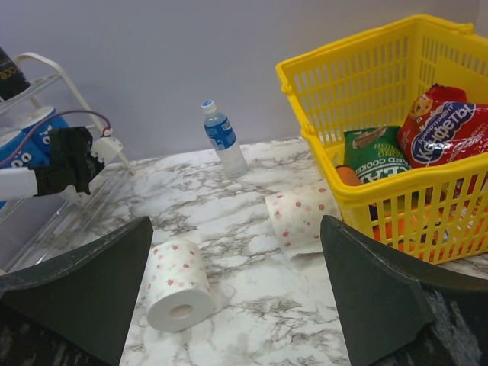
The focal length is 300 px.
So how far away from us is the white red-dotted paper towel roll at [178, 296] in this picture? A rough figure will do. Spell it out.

Forty-seven centimetres.

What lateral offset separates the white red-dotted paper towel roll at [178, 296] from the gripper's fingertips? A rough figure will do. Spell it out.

Ten centimetres to the left.

